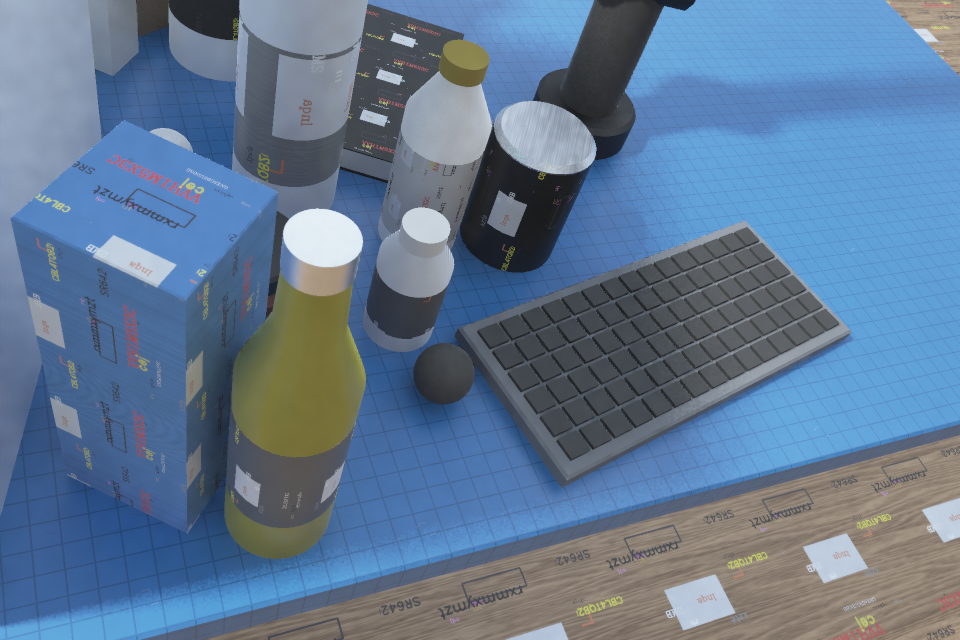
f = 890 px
Input: Compute the norm of the vector from the keyboard at pixel column 647, row 347 to the can at pixel column 526, row 185. Measure in cm. Roughly is fine.
Output: 15
Input: How far back from the lens is the box at pixel column 146, row 313 in cm? Roughly is fine.
Output: 35
Input: In terms of depth, which comes first from the camera: the point at column 784, row 23 or the keyboard at pixel column 647, row 347?
Output: keyboard at pixel column 647, row 347
Input: Tell me the distance between the point at column 784, row 23 and the point at column 842, row 232. Measure in cm. Roughly is fine.
Output: 34
Input: In terms of distance to the camera, which is greater: the ball at pixel column 443, row 373 or the point at column 906, row 218?
Output: point at column 906, row 218
Input: how far is the ball at pixel column 443, row 373 from the box at pixel column 146, row 313 in real life
Measure in cm. Roughly is fine.
Output: 24
